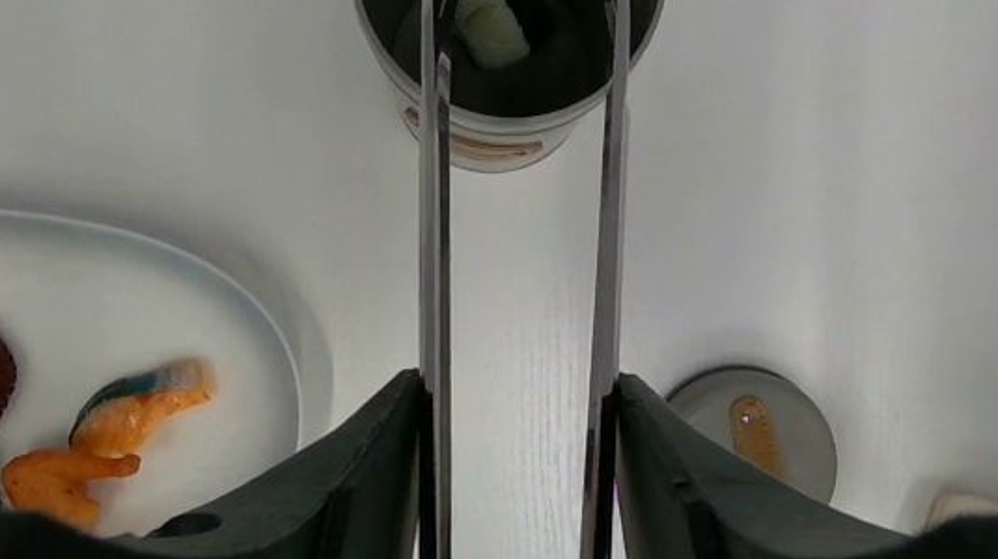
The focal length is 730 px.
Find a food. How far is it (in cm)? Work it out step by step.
Pixel: (122, 416)
Edges: (77, 449), (201, 361)
Size in pixels = sqrt((201 - 77)^2 + (449 - 361)^2) = 152 px
Real size ≈ 7.3 cm
Distance from the camera = focal length * real size / size in pixels = 730 * 7.3 / 152 = 35.1 cm
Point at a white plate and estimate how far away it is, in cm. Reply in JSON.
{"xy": [96, 304], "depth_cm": 36.2}
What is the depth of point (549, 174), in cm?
38.8
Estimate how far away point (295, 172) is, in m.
0.375
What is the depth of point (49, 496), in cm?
34.5
